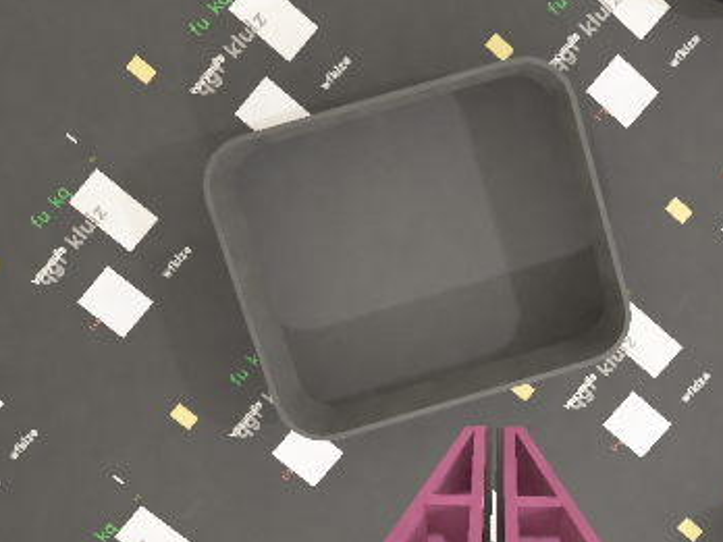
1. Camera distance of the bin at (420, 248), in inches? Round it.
It's about 19 inches away.
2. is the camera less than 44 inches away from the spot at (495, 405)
Yes
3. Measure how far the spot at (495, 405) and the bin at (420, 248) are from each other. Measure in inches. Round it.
Roughly 5 inches.
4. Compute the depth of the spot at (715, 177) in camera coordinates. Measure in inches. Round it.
It's roughly 18 inches from the lens.
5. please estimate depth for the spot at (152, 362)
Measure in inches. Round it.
20 inches.
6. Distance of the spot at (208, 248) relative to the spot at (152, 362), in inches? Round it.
About 3 inches, straight-line.
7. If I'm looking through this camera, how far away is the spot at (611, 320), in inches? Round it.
I'd estimate 17 inches.
